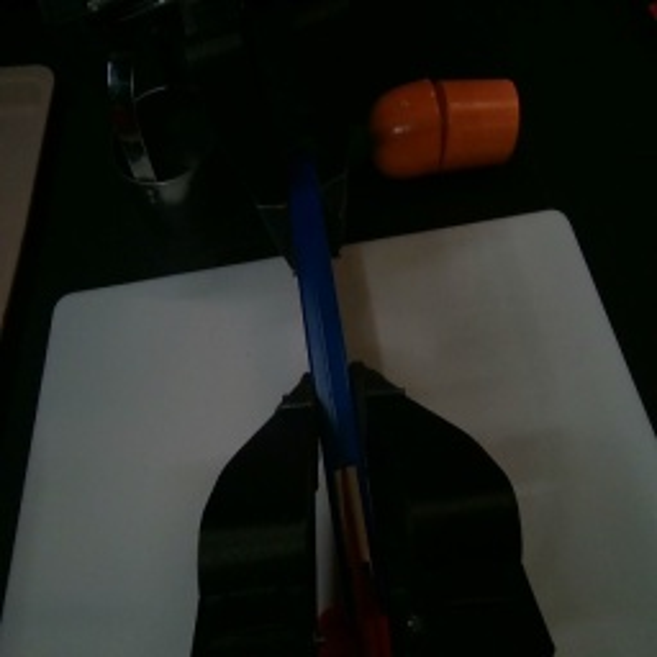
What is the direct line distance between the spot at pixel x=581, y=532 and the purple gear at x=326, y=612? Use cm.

Can't see any purple gear.

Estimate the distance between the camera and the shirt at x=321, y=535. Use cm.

No shirt visible.

